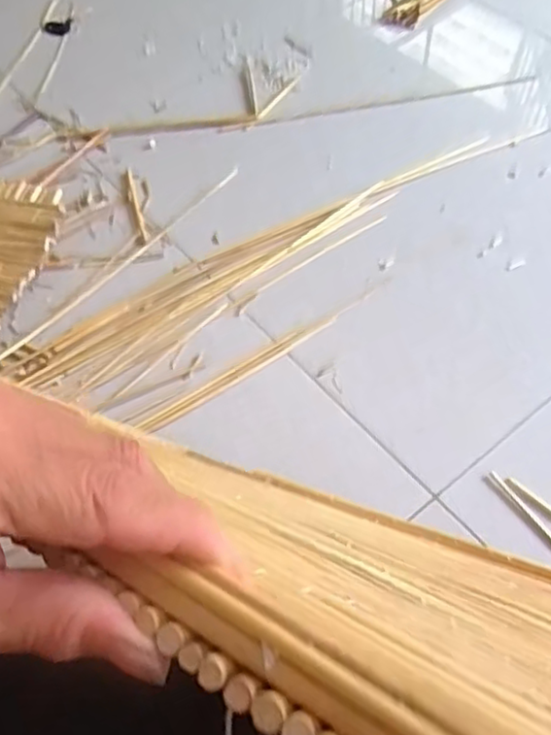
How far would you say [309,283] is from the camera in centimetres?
93.4

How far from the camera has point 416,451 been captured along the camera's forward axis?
0.806 m

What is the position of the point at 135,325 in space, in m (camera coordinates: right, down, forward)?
(-0.182, -0.054, 0.885)

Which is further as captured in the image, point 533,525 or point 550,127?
point 550,127

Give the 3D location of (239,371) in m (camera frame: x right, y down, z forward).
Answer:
(-0.045, 0.005, 0.858)

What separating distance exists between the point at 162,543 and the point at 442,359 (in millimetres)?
725

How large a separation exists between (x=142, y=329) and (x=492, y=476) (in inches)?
18.25

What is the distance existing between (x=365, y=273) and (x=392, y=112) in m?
0.313

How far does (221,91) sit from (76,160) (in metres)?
0.280

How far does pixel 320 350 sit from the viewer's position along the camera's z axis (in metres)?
0.871

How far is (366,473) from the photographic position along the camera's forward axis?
79.7 centimetres

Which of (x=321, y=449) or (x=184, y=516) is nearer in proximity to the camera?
(x=184, y=516)

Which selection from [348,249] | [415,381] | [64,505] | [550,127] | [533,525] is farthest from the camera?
[550,127]

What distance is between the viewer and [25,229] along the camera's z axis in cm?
93.2

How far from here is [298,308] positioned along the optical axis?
91.8 centimetres

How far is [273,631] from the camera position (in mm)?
169

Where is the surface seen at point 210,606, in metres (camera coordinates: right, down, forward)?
(-0.017, 0.063, 0.178)

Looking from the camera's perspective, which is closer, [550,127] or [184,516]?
[184,516]

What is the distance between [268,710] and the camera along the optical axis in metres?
0.160

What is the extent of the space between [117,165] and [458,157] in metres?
0.516

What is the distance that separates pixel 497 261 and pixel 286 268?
28.6 cm

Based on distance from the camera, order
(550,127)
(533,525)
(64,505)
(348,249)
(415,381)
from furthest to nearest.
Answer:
(550,127) → (348,249) → (415,381) → (533,525) → (64,505)

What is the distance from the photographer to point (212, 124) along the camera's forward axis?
1.112 metres
